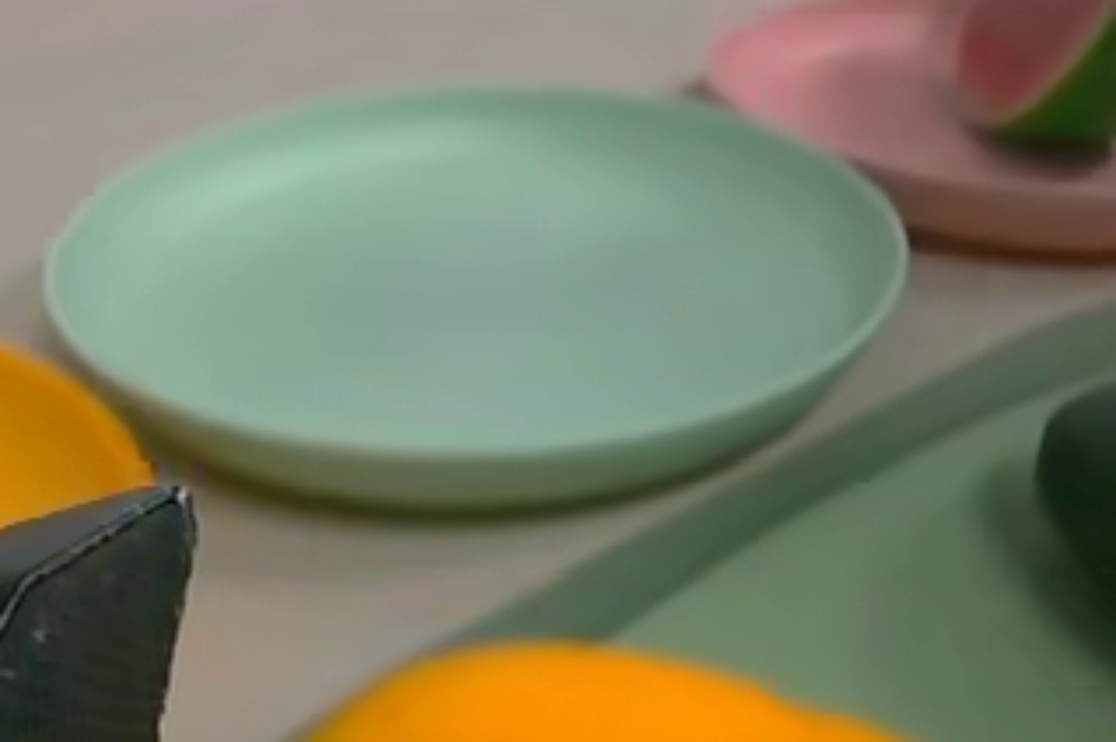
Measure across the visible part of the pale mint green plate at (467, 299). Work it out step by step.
Actual span ≈ 17.3 cm
Opposite edges: (47, 299), (893, 299)
Span in pixels = 893 - 47 = 846 px
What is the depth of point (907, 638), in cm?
22.7
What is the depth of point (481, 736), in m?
0.161
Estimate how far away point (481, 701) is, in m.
0.164
